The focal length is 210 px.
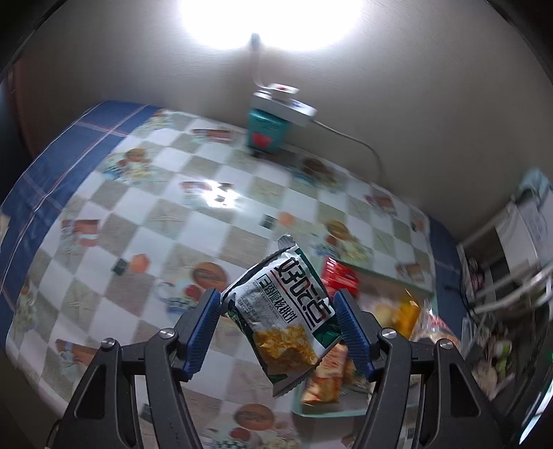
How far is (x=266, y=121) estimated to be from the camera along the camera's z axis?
0.376 metres

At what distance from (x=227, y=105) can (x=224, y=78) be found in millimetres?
73

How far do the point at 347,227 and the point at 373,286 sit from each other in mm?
126

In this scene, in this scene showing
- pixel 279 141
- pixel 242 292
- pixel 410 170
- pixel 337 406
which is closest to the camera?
pixel 242 292

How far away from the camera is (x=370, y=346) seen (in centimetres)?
7.0

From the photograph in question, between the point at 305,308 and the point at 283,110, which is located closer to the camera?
the point at 305,308

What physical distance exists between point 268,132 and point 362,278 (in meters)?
0.334

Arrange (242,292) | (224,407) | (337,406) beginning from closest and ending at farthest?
(242,292), (224,407), (337,406)

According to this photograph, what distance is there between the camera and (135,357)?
0.061m

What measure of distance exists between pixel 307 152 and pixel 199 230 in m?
0.336

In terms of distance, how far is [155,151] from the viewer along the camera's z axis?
36.3 centimetres

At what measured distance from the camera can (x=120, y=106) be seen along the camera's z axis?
1.352ft

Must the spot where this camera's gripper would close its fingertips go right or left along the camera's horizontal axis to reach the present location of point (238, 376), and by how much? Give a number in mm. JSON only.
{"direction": "left", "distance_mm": 46}

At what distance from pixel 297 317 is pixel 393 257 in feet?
1.245

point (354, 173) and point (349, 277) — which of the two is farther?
point (354, 173)

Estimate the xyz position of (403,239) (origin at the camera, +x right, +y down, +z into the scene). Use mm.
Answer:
(304, 6, 441)

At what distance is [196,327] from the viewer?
0.083 meters

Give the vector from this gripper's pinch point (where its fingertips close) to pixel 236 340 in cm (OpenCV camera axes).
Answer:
(-5.1, 9.8, 11.9)

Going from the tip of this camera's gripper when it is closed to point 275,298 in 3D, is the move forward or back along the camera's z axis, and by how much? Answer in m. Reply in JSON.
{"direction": "back", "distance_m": 0.020}

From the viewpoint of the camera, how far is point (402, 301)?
1.111 ft

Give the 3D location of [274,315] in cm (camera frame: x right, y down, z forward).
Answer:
(0.0, 4.1, 10.6)

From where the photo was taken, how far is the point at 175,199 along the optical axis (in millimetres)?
325

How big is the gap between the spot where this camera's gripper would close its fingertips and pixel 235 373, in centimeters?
17.5

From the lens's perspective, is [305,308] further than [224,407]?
No

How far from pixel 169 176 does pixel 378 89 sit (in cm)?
45.6

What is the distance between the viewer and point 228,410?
0.196m

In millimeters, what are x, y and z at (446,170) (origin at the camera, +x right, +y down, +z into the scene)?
(465, -183, 417)
